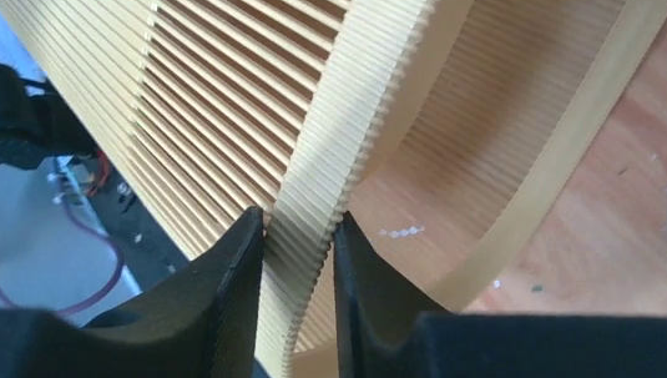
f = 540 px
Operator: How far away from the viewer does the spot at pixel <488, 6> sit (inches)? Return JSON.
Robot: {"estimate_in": 12.9}
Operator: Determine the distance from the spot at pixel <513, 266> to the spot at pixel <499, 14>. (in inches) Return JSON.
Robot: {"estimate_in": 6.2}
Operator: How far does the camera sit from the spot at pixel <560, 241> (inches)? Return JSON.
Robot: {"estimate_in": 13.0}
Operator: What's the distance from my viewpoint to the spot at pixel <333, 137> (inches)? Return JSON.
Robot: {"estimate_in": 5.0}
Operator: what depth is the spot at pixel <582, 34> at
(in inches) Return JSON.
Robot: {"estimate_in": 11.8}
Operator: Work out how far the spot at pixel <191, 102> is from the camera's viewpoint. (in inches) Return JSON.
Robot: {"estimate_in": 6.6}
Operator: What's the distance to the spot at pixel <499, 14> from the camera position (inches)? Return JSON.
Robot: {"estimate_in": 12.8}
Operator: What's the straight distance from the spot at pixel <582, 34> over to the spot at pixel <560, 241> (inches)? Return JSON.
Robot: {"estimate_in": 4.8}
